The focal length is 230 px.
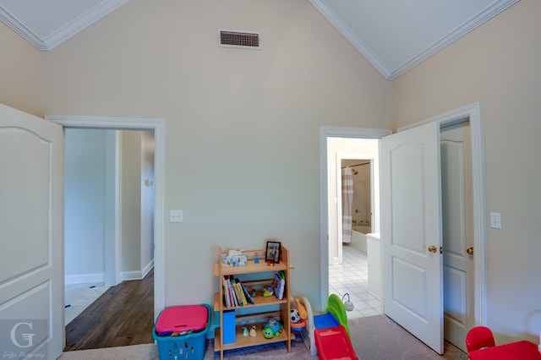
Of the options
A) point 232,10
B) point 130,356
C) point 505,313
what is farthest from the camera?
point 232,10

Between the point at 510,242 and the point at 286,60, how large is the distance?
2.36m

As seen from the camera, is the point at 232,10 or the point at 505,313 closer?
the point at 505,313

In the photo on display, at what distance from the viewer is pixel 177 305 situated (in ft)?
6.96

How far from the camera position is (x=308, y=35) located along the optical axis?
8.00 ft

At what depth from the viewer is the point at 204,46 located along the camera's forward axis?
2244 mm

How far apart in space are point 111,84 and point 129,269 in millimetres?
2739

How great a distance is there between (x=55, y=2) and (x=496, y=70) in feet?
11.0

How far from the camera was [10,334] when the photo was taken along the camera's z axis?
152cm

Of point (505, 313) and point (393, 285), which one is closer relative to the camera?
point (505, 313)

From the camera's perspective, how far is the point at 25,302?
163 centimetres

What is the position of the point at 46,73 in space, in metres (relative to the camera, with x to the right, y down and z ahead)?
(-1.97, -0.93, 2.03)

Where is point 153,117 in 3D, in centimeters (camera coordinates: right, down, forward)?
(-108, -57, 213)

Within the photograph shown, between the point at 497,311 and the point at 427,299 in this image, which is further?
the point at 427,299

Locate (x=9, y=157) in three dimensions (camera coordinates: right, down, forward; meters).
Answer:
(-1.73, -0.15, 1.53)

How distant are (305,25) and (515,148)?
6.88ft

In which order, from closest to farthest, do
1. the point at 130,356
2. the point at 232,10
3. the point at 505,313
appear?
the point at 505,313 → the point at 130,356 → the point at 232,10

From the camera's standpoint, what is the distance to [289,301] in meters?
1.95

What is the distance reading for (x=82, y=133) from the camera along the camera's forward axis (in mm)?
3500

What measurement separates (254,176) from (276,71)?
109cm

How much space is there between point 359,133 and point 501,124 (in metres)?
1.12

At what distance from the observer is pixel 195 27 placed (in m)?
2.24

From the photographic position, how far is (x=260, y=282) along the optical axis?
2271 millimetres
